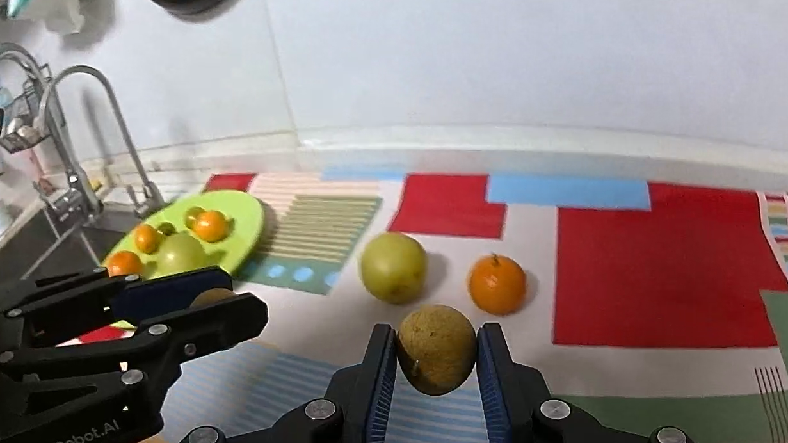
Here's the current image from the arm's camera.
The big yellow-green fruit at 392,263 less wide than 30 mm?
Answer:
nope
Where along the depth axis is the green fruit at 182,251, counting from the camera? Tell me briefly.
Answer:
Somewhere near 296 mm.
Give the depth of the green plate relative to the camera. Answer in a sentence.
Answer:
I'd say 399 mm.
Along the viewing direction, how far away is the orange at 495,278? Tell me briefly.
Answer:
Close to 254 mm.
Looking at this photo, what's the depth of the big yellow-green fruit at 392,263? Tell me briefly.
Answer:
About 265 mm.
